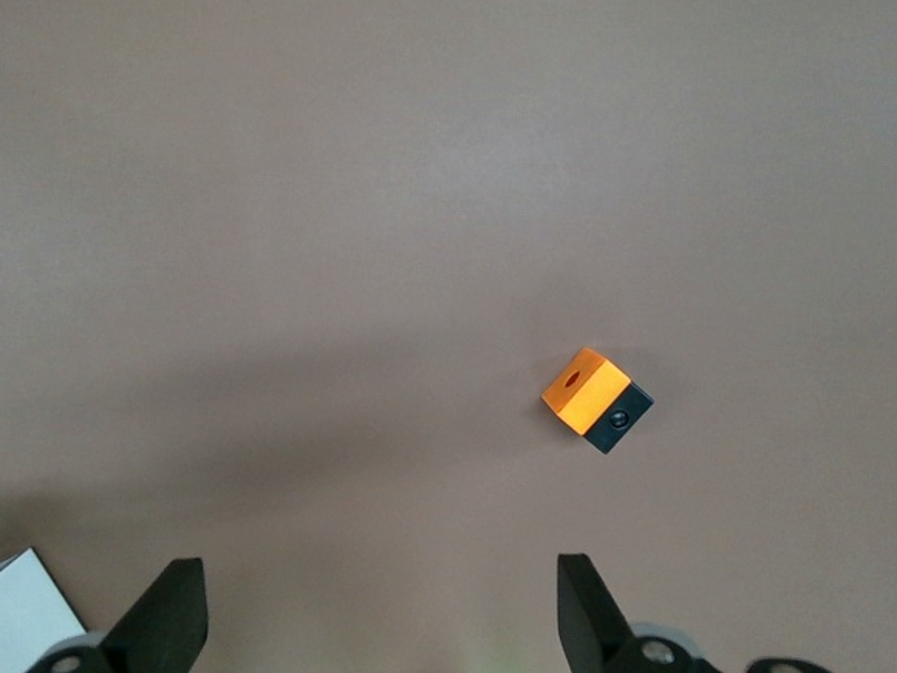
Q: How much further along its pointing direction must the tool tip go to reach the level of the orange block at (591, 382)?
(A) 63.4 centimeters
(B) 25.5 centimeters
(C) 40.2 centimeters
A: (C) 40.2 centimeters
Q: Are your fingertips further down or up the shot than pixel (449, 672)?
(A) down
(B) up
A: (B) up
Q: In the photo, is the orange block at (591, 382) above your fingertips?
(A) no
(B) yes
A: (B) yes
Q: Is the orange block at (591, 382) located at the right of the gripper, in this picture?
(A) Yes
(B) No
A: (A) Yes
